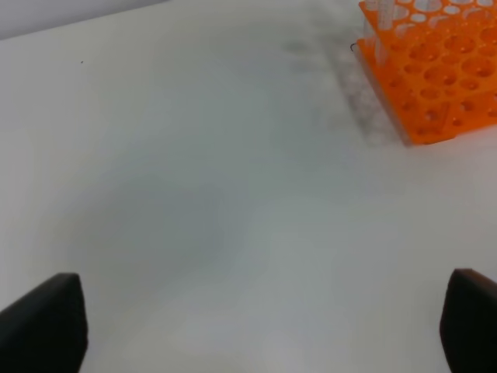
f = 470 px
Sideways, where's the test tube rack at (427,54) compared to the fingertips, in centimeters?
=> 15.8 cm right to line up with the test tube rack at (427,54).
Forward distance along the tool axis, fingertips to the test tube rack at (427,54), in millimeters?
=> Looks like 345 mm.
